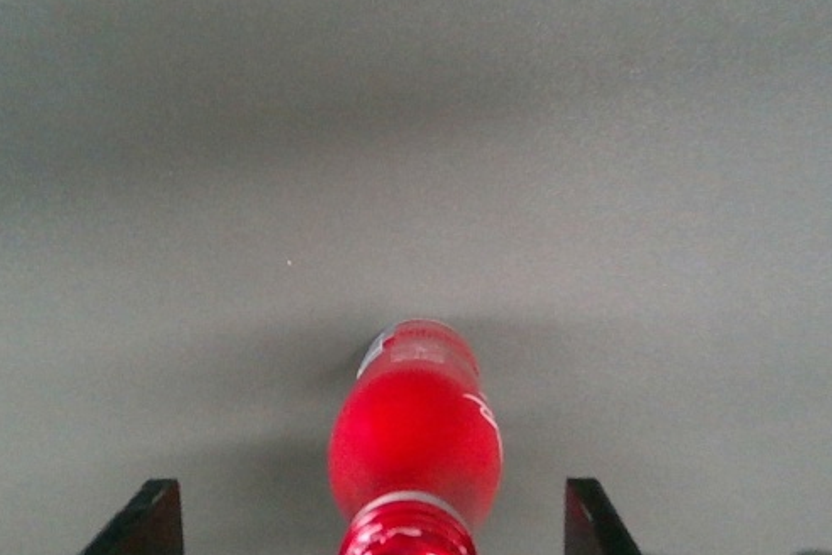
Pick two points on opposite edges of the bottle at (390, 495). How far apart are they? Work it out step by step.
True span ≈ 3.9 cm
Edges: (335, 495), (492, 495)
Apparent span = 492 - 335 = 157 px
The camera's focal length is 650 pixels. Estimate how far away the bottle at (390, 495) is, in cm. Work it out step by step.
Depth = focal length · true span / apparent span = 650 · 3.9 / 157 = 16.1 cm
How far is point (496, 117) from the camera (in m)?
0.28
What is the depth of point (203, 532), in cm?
29.8
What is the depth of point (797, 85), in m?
0.28
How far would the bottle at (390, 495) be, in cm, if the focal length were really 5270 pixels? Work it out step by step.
Depth = focal length · true span / apparent span = 5270 · 3.9 / 157 = 130.9 cm
